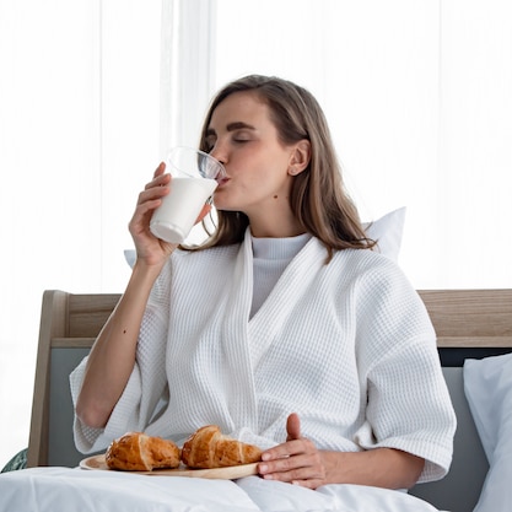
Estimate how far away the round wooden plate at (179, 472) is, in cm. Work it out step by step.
Edge pixels: (79, 463), (257, 472)
Physical size ≈ 24.8 cm
Size in pixels = √((257 - 79)² + (472 - 463)²) = 178 px
Focal length ≈ 980 px
Distance = focal length · physical size / size in pixels = 980 · 24.8 / 178 = 136.5 cm
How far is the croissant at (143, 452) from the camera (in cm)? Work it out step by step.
Edge pixels: (105, 453), (180, 453)
Physical size ≈ 10.9 cm
Size in pixels = 180 - 105 = 75 px
Distance = focal length · physical size / size in pixels = 980 · 10.9 / 75 = 142.4 cm
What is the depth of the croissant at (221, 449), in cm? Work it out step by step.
Edge pixels: (180, 456), (261, 450)
Physical size ≈ 11.5 cm
Size in pixels = √((261 - 180)² + (456 - 450)²) = 81 px
Distance = focal length · physical size / size in pixels = 980 · 11.5 / 81 = 139.1 cm
